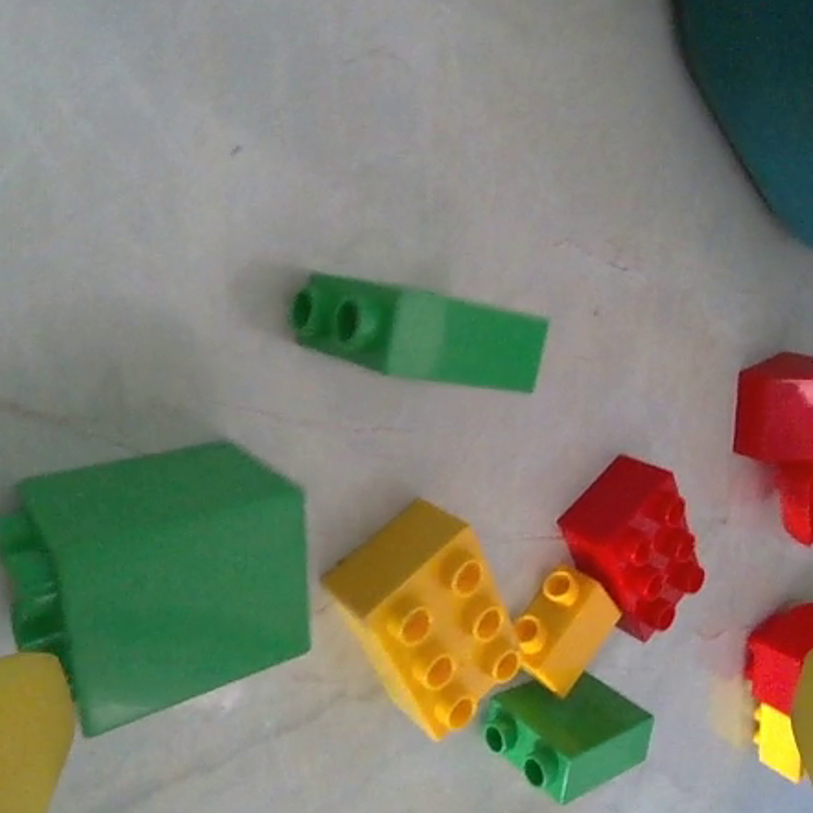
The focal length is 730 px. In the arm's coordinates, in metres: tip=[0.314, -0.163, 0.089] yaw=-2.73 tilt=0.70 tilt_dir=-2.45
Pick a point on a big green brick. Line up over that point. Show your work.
Big green brick: pixel (168, 570)
Spot straight below the gripper: (286, 581)
Error right in the picture ≈ -0.019 m
Error up in the picture ≈ 0.007 m
Picture right, in the arm's axes = (cos(yaw), sin(yaw)) = (cos(-2.73), sin(-2.73)) = (-0.916, -0.400)
Picture up, in the arm's axes = (-sin(yaw), cos(yaw)) = (0.400, -0.916)
Move = error right × picture right + error up × picture up = -0.019 × (-0.916, -0.400) + 0.007 × (0.400, -0.916) = (0.020, 0.001) m
New position = tip + move = (0.314, -0.163) + (0.020, 0.001) = (0.334, -0.162) m
Length of the move = √(0.020² + 0.001²) = 0.02002 m
Lined up already (within 0.02 m)? 0.02002 ≥ 0.02, so no
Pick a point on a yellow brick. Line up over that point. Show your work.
Yellow brick: pixel (426, 618)
Spot straight below the gripper: (286, 581)
Error right in the picture ≈ 0.038 m
Error up in the picture ≈ -0.026 m
Picture right, in the arm's axes = (cos(yaw), sin(yaw)) = (cos(-2.73), sin(-2.73)) = (-0.916, -0.400)
Picture up, in the arm's axes = (-sin(yaw), cos(yaw)) = (0.400, -0.916)
Move = error right × picture right + error up × picture up = 0.038 × (-0.916, -0.400) + (-0.026) × (0.400, -0.916) = (-0.045, 0.009) m
New position = tip + move = (0.314, -0.163) + (-0.045, 0.009) = (0.269, -0.154) m
Length of the move = √((-0.045)² + 0.009²) = 0.046 m
Lined up already (within 0.02 m)? 0.046 ≥ 0.02, so no
